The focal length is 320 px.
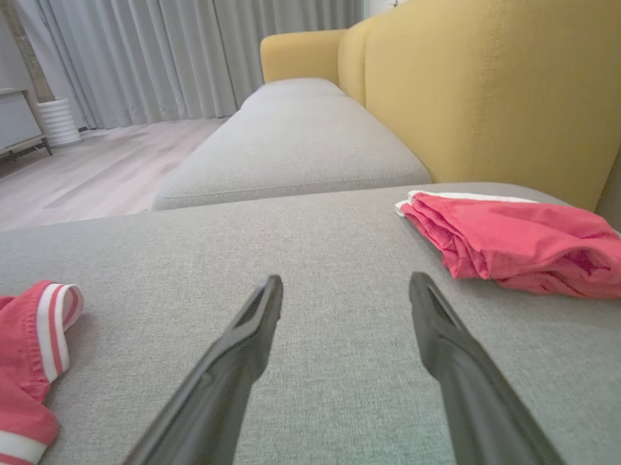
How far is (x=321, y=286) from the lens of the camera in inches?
9.71

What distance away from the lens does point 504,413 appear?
5.4cm

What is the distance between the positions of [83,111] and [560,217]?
450.5 cm

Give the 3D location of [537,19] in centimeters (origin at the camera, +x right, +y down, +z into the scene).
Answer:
(32.4, -30.8, 43.7)

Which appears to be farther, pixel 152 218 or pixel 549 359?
pixel 152 218

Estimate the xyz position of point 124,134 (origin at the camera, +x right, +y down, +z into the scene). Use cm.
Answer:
(-179.4, -95.0, 330.0)

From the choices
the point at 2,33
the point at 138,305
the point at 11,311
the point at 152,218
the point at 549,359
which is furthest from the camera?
the point at 2,33

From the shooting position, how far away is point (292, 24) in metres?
3.334

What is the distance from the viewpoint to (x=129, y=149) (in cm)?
264.4

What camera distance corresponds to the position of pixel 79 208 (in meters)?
1.603

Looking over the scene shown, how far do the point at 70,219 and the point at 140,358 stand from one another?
5.228ft

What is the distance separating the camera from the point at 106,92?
3.597 metres

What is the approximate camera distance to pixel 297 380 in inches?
7.05

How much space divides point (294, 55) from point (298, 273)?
275.3cm

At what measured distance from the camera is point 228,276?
269 millimetres

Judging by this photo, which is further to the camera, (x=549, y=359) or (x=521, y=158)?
(x=521, y=158)

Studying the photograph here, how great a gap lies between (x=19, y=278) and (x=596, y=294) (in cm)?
48.2

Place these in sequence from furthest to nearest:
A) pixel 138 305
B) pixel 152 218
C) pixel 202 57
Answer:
pixel 202 57 > pixel 152 218 > pixel 138 305

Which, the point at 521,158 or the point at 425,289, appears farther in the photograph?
the point at 521,158

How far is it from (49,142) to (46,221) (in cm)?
193.7

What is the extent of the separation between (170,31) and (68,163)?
176.0cm

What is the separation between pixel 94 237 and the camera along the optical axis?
1.212ft

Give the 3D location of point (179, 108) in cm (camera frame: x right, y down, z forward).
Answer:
(-141.0, -134.4, 367.9)
